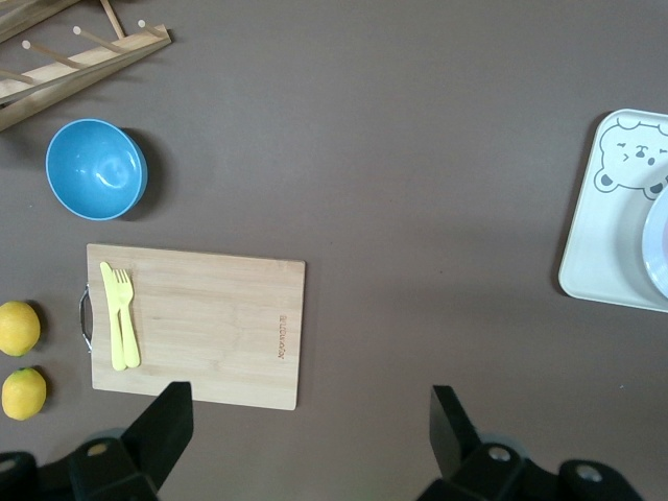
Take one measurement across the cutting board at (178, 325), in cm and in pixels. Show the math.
True span ~ 32.2 cm
Opposite edges: (93, 318), (299, 335)
Apparent span = sqrt((299 - 93)**2 + (335 - 318)**2) = 207 px
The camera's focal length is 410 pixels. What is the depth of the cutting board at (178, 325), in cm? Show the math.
Depth = focal length * true span / apparent span = 410 * 32.2 / 207 = 63.8 cm
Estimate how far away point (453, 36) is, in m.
0.539
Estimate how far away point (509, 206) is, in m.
0.575
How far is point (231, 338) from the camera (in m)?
0.617
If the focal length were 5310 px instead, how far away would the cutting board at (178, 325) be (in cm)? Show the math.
Depth = focal length * true span / apparent span = 5310 * 32.2 / 207 = 826.0 cm
